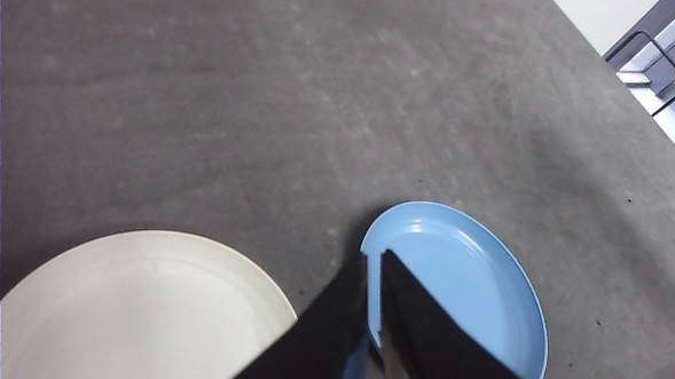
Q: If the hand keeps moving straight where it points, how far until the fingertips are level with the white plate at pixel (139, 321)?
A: That'd be 7.3 inches.
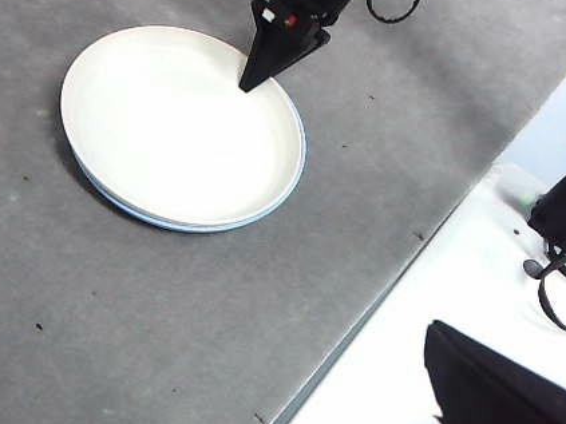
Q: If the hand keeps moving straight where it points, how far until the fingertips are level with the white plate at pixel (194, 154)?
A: That'd be 15.0 inches.
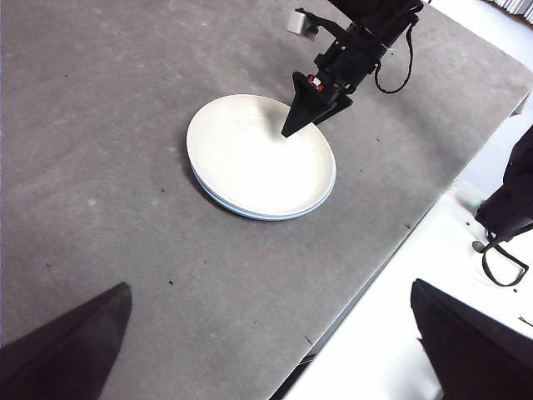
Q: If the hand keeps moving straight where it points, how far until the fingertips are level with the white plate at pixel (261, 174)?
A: That'd be 15.0 inches.
